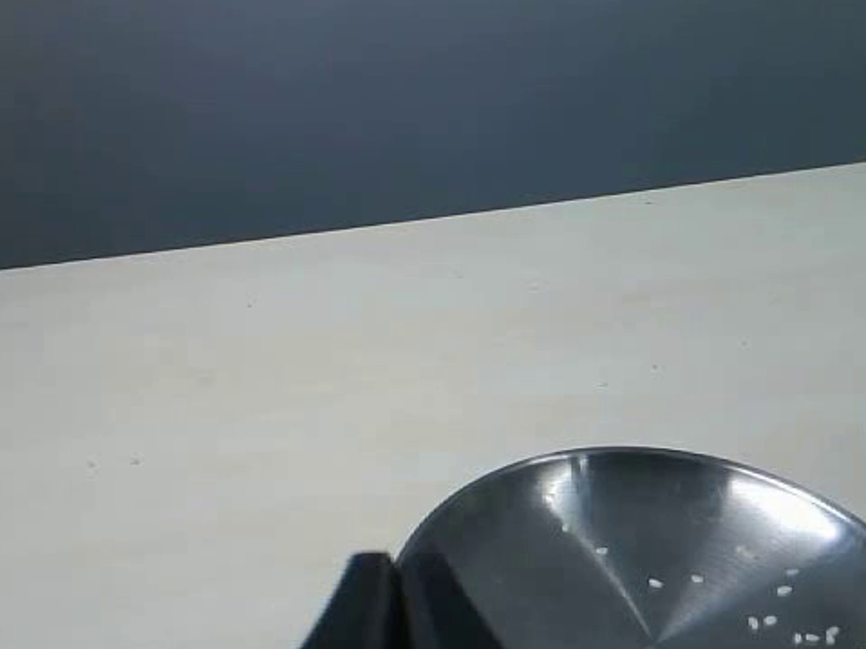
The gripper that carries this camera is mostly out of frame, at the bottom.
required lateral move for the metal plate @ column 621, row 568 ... right
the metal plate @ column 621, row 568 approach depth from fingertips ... 214 mm
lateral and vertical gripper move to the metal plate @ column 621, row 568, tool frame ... right by 94 mm, down by 127 mm
